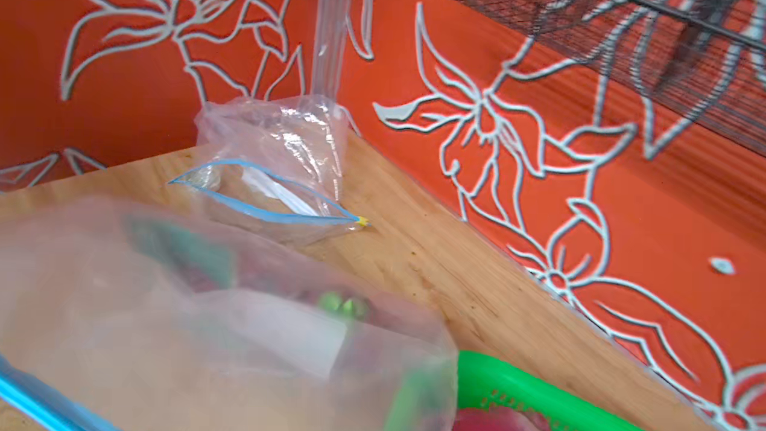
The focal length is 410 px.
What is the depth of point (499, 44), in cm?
51.5
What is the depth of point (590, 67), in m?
0.45
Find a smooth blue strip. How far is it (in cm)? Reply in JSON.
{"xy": [232, 202], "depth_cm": 52.4}
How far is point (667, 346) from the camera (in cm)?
48.7
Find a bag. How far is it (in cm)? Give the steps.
Position in the image: (264, 177)
Edges: (187, 185), (342, 159)
Size in the image = sqrt((342 - 187)**2 + (185 - 159)**2) = 157 px
Physical size ~ 20.7 cm
Distance from the camera = focal length * physical size / size in the image = 410 * 20.7 / 157 = 54.1 cm
